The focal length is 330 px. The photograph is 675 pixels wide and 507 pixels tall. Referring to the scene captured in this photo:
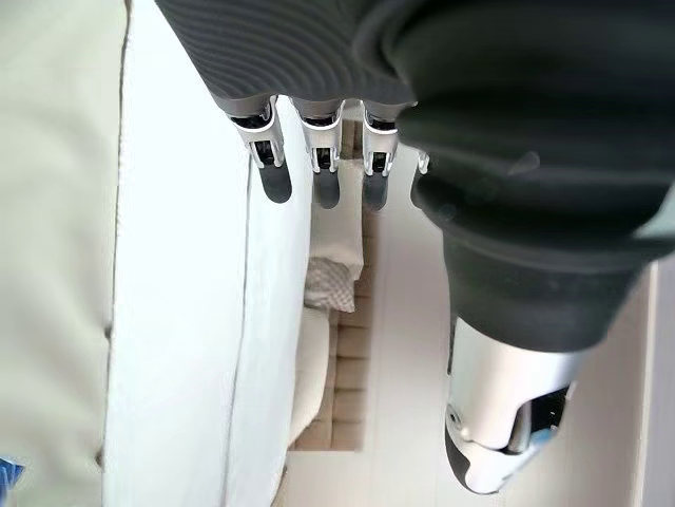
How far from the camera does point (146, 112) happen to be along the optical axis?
442 millimetres

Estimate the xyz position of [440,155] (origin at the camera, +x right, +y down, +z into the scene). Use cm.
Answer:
(1.6, -2.1, 5.8)

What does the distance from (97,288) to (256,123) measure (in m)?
0.394

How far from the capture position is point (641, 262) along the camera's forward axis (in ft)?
0.179

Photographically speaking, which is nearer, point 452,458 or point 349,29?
point 349,29

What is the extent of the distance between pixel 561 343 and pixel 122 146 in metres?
0.502

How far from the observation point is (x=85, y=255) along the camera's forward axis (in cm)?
37.8

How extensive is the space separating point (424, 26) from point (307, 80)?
38 mm

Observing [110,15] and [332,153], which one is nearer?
[332,153]

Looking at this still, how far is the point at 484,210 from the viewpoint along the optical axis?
57mm

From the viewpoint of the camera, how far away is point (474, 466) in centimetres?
8.3

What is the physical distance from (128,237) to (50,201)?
0.108 metres

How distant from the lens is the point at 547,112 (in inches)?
1.83

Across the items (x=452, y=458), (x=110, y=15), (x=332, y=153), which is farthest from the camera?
(x=110, y=15)

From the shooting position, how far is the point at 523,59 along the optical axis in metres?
0.045

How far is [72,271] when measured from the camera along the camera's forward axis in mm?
363

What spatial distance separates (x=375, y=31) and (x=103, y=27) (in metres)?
0.483

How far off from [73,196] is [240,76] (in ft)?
1.258

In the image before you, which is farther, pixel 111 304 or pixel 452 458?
pixel 111 304

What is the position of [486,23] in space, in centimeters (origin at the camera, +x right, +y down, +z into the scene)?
(1.8, -3.3, 4.3)

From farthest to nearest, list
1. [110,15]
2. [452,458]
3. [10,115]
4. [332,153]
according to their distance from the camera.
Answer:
[110,15], [10,115], [332,153], [452,458]

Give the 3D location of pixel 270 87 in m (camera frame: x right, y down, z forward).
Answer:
(-0.020, -0.048, 0.084)

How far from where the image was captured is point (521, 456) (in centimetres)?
7.9
